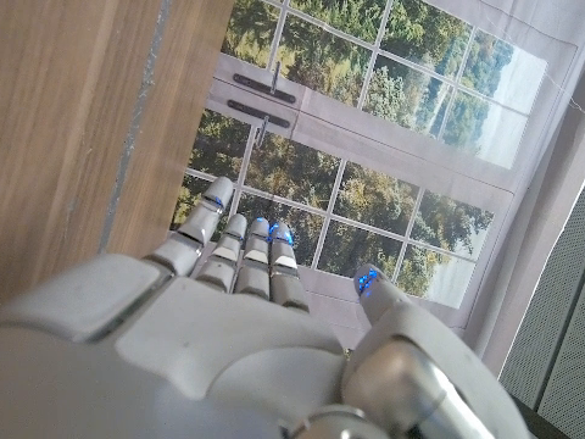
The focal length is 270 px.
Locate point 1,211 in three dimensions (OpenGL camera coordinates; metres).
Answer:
(-0.157, 0.004, -0.150)

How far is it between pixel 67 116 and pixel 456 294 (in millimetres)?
763

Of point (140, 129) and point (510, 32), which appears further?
point (510, 32)

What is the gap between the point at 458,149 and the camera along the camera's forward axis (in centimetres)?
61.3

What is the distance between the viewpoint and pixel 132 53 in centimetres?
23.1

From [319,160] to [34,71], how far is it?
469 mm

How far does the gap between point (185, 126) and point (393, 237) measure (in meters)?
0.470

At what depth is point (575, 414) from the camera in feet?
3.234

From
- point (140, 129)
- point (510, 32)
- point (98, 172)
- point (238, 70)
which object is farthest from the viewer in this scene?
point (510, 32)

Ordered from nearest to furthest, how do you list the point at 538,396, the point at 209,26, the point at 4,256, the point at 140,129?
the point at 4,256, the point at 140,129, the point at 209,26, the point at 538,396

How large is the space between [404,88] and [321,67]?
0.182 meters

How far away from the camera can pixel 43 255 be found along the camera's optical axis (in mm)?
193

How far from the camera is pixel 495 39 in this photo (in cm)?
59.4

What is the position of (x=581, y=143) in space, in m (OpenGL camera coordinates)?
(0.660, 0.160, -0.617)

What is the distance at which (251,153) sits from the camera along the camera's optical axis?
1.802 ft

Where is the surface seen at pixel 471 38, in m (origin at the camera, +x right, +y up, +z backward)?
(0.380, 0.355, -0.587)

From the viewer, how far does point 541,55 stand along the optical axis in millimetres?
611

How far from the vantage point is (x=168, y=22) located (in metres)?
0.279

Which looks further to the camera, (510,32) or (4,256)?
(510,32)

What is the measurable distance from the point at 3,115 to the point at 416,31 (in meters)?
0.665

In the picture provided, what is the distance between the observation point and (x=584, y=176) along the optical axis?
2.035 ft

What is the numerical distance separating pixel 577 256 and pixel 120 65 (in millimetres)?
1597

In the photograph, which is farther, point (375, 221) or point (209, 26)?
point (375, 221)
